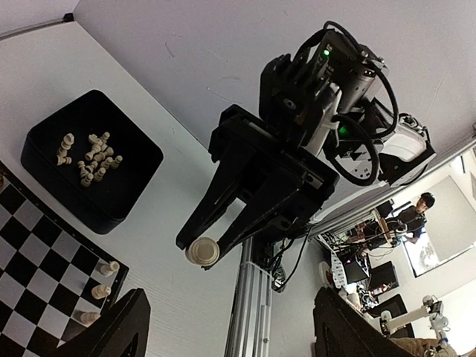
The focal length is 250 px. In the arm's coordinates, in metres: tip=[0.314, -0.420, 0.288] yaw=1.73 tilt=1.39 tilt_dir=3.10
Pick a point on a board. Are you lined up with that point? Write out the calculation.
Board: pixel (50, 263)
Going straight down, the gripper lands at: (68, 336)
Offset right in the picture: about -0.050 m
Offset up in the picture: about 0.075 m
Picture right, in the arm's axes = (cos(yaw), sin(yaw)) = (cos(1.73), sin(1.73)) = (-0.159, 0.987)
Picture up, in the arm's axes = (-sin(yaw), cos(yaw)) = (-0.987, -0.159)
Move = offset right * picture right + offset up * picture up = -0.050 * (-0.159, 0.987) + 0.075 * (-0.987, -0.159) = (-0.066, -0.061) m
Target = tip + move = (0.314, -0.420) + (-0.066, -0.061) = (0.248, -0.481) m
Distance to move = sqrt((-0.066)^2 + (-0.061)^2) = 0.090 m
Lined up (within 0.02 m)? 0.090 >= 0.02, so no
